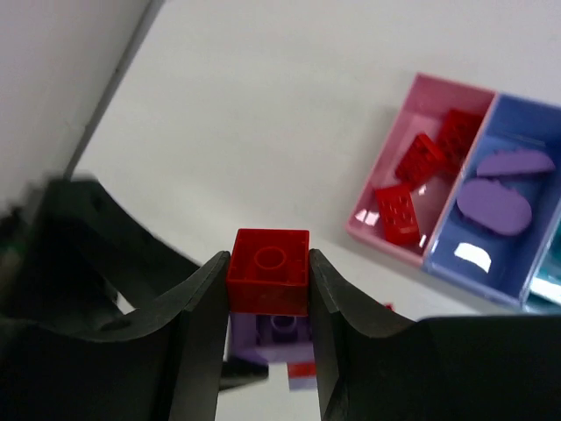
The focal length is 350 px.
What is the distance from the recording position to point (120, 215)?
0.497ft

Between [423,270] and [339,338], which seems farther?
[423,270]

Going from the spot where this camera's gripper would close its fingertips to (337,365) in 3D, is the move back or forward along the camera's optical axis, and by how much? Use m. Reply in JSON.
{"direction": "back", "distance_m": 0.081}

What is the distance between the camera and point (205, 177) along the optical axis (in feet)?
1.52

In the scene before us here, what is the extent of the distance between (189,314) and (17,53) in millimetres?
594

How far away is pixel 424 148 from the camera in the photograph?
32.5 centimetres

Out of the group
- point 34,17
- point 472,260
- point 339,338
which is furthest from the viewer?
point 34,17

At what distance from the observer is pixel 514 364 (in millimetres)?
32

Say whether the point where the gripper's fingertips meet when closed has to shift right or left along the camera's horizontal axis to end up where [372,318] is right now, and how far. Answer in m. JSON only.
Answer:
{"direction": "right", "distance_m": 0.025}

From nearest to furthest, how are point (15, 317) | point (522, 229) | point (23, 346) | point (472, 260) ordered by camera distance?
point (23, 346) < point (15, 317) < point (522, 229) < point (472, 260)

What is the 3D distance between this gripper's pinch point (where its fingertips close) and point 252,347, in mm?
53

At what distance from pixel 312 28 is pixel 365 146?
0.19m

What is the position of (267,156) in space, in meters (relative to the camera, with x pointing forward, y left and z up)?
(0.442, 0.018, 0.072)

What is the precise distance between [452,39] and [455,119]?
11.7 cm

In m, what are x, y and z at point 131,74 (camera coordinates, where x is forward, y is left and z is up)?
(0.555, 0.243, 0.223)

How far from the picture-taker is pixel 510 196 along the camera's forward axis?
0.31m

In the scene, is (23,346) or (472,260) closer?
(23,346)

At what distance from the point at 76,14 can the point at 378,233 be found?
0.56 meters

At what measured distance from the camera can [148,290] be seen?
169mm

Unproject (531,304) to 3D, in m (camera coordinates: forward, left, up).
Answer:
(0.314, -0.229, -0.084)

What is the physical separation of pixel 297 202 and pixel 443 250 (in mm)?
167

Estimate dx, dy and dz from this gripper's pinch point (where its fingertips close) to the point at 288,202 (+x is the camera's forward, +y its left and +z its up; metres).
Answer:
(0.269, -0.013, 0.032)

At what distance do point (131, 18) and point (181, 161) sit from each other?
1.075 feet

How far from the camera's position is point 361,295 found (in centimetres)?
9.4

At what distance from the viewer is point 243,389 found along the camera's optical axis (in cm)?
38.3

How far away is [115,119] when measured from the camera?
0.54m

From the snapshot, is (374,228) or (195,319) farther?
(374,228)
